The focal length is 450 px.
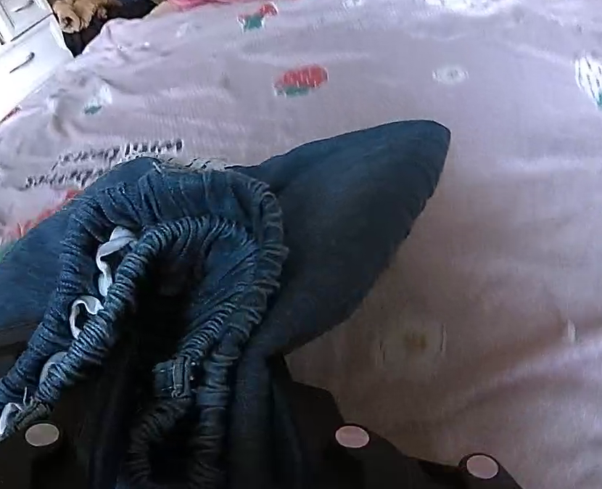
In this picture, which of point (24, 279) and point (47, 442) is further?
point (24, 279)

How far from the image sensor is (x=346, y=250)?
12.9 cm

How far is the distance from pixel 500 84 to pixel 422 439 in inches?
11.94

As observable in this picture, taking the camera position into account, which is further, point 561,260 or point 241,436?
point 561,260

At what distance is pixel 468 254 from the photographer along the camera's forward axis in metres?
0.234

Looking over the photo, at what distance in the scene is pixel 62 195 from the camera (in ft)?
1.322

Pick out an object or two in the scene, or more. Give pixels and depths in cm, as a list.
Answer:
- gathered elastic waistband (192,271): 11.2 cm

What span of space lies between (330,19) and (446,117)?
0.296m

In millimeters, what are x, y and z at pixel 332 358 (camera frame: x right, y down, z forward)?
(16, 53, 203)

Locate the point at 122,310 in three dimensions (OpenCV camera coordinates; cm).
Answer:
(-4.2, 1.6, 9.9)

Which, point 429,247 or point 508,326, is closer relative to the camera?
point 508,326

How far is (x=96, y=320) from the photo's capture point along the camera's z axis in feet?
0.312

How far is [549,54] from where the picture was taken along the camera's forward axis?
1.151ft

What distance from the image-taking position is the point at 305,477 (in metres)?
0.071

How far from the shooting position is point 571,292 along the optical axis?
0.643 ft

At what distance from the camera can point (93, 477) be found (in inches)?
2.50

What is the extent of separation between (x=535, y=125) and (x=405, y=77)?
0.138 m

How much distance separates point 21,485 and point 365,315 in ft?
0.590
